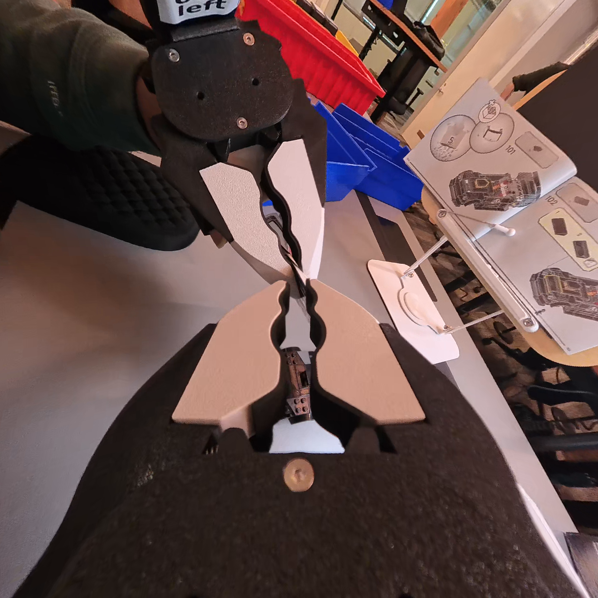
[request] depth of point <589, 465>
[reply] 133.2 cm.
[request] Give me the depth of point <11, 563>.
[reply] 14.2 cm.
[request] What distance separates point <567, 56> from the camera?
[reply] 353.4 cm.
[request] How much distance lies between point <567, 56> and point <564, 210>, point to point?
[reply] 576.8 cm.
[request] From where this photo was taken, how far away is point <564, 210>?
[reply] 31.4 cm.
